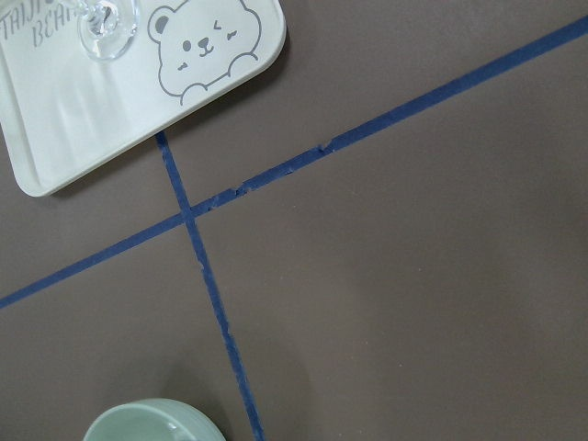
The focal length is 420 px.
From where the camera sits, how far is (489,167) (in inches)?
10.93

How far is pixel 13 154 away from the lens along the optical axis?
428 millimetres

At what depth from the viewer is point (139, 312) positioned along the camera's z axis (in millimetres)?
382

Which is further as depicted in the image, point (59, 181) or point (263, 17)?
point (59, 181)

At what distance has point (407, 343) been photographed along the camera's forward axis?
0.297 metres

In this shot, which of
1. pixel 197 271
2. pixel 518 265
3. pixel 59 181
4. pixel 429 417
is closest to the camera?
pixel 518 265

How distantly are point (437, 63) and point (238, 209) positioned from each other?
0.182 meters

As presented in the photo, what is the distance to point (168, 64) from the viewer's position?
367mm

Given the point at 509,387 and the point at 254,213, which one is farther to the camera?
the point at 254,213

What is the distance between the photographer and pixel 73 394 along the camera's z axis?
0.412 meters

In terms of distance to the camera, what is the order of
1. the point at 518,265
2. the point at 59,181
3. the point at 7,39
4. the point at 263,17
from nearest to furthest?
1. the point at 518,265
2. the point at 263,17
3. the point at 59,181
4. the point at 7,39

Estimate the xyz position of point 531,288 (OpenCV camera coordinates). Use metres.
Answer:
(0.150, 0.044, 0.269)

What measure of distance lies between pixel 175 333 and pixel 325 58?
258 mm

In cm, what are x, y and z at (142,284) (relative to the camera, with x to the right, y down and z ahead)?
(-13.6, 5.8, 38.1)

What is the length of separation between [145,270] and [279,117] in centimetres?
18.1

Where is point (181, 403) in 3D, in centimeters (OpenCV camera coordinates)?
(-8.9, 14.5, 33.3)

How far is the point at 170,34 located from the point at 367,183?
21.7 cm

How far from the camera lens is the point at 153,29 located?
37.3cm

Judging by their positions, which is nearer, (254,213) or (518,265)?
(518,265)

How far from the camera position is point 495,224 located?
27.6cm

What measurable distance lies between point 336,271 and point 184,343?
151 millimetres

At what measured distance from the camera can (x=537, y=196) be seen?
10.54 inches
